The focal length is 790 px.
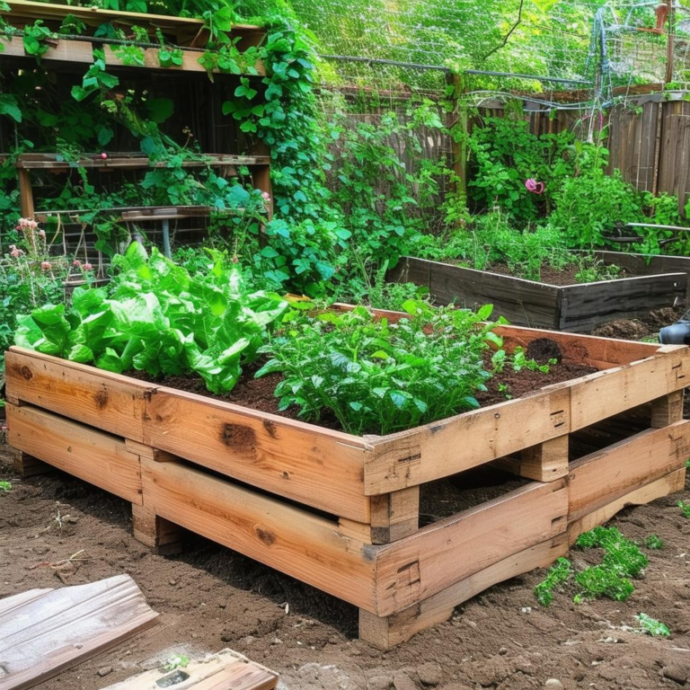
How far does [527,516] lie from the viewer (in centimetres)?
264

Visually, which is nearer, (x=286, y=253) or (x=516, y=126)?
(x=286, y=253)

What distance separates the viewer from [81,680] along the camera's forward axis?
2092 millimetres

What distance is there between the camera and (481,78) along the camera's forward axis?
30.0 feet

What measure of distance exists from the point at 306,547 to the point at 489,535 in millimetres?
588

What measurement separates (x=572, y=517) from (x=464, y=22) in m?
10.0

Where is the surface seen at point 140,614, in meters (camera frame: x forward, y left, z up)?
(2.36, 0.61, -0.81)

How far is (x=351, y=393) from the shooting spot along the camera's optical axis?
96.4 inches

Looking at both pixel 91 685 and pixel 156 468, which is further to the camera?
pixel 156 468

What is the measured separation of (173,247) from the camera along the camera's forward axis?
629cm

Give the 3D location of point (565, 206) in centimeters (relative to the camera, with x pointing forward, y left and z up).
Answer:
(798, -223, 141)

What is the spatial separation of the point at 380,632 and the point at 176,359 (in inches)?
56.0

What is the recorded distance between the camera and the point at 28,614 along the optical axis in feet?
7.60

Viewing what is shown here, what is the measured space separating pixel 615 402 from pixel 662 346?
1.47 ft

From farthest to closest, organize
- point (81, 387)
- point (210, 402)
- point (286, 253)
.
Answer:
point (286, 253)
point (81, 387)
point (210, 402)

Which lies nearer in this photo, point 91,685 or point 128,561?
point 91,685

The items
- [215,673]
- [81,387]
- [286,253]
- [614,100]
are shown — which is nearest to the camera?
[215,673]

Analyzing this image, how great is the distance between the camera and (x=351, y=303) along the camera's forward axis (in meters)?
6.82

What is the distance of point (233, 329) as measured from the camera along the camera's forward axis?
305cm

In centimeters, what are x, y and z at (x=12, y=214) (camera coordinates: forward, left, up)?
(537, 227, 89)

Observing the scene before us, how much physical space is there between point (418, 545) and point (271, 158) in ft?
15.2

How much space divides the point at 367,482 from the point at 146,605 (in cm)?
84

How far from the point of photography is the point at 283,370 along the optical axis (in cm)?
287
